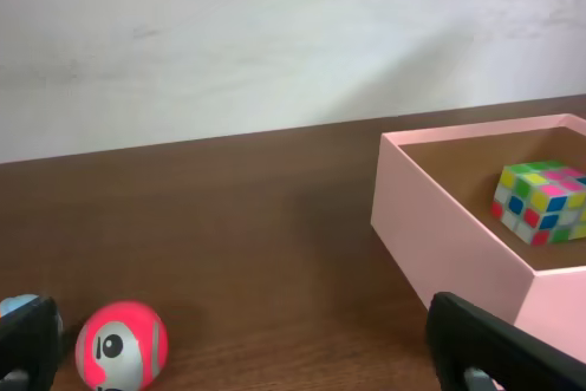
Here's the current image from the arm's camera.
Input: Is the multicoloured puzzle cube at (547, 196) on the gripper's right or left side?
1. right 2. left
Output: 1
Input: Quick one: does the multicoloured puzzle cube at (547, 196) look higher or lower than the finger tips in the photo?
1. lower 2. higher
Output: 2
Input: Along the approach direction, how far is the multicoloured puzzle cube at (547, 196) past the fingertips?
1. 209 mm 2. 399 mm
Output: 1
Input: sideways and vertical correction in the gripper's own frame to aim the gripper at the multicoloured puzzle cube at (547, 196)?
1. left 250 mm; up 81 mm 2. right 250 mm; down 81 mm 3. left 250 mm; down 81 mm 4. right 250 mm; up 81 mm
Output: 2
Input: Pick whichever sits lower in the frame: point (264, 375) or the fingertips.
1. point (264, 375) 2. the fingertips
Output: 1
